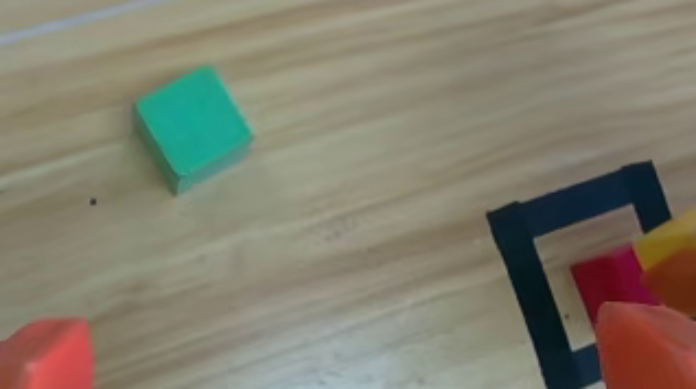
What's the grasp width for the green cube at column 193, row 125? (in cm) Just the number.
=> 4.3
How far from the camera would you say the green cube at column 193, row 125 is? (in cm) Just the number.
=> 38.6
